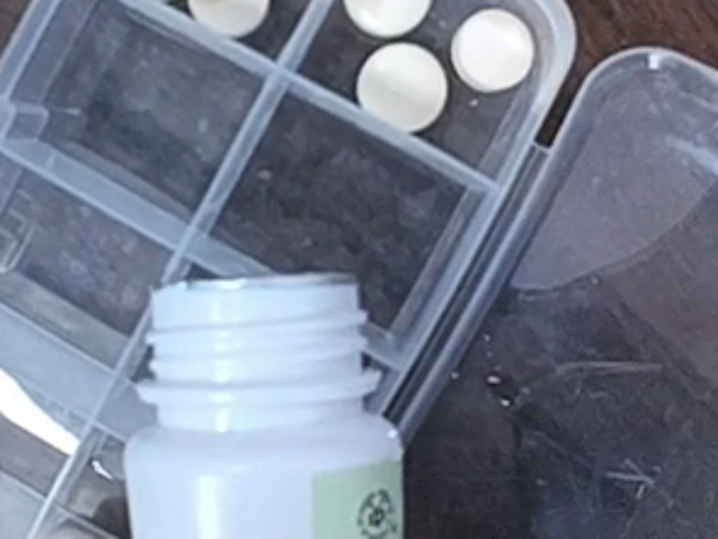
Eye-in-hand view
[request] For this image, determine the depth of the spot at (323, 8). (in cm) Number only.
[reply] 10.6
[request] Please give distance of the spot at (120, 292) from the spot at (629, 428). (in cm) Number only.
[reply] 8.1
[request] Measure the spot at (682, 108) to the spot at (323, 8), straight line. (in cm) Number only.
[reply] 5.7
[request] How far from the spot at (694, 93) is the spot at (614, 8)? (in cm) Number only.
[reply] 1.8
